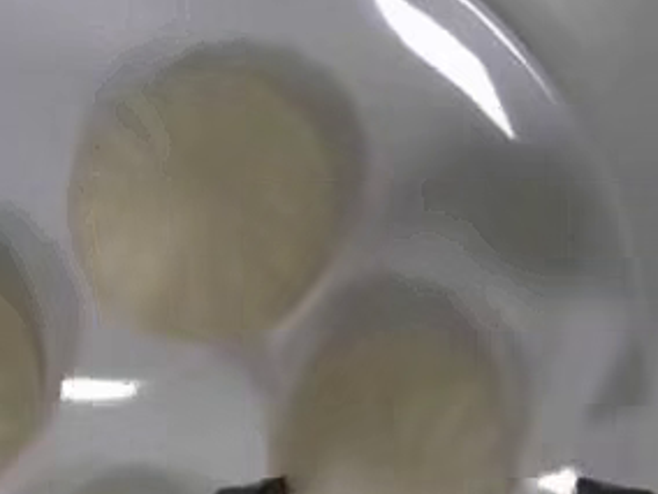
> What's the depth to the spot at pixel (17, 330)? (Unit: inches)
9.7 in.
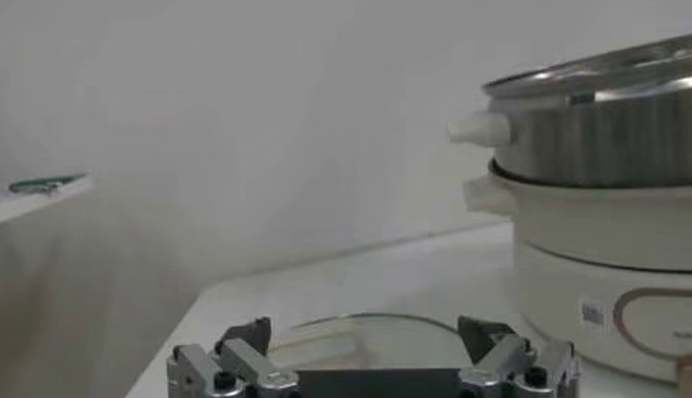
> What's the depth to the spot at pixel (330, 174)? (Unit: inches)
28.1 in.
